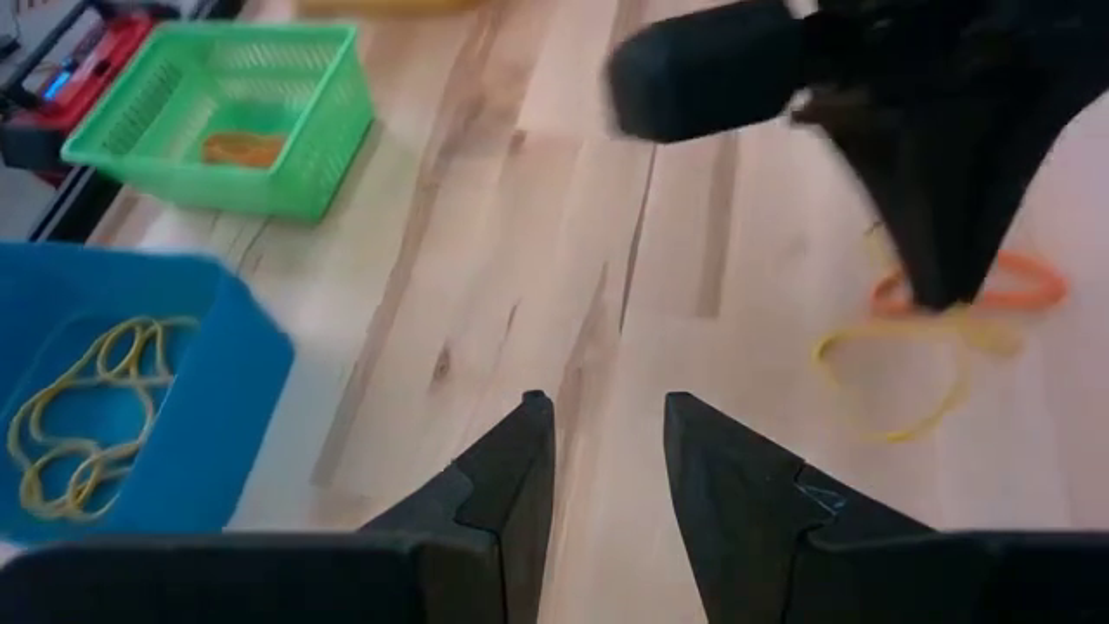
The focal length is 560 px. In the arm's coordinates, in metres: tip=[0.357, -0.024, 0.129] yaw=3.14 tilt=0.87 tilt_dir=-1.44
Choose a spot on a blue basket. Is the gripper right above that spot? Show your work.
Blue basket: at (75, 288)
Spot straight below the gripper: (640, 525)
Offset right in the image ≈ -0.295 m
Offset up in the image ≈ 0.125 m
Image right, in the arm's axes = (cos(yaw), sin(yaw)) = (cos(3.14), sin(3.14)) = (-1.000, 0.002)
Image up, in the arm's axes = (-sin(yaw), cos(yaw)) = (-0.002, -1.000)
Move = offset right × image right + offset up × image up = -0.295 × (-1.000, 0.002) + 0.125 × (-0.002, -1.000) = (0.295, -0.126) m
Goal = tip + move = (0.357, -0.024) + (0.295, -0.126) = (0.652, -0.150) m
Length of the move = √(0.295² + (-0.126)²) = 0.321 m
Lined up (within 0.02 m)? 0.321 ≥ 0.02, so no
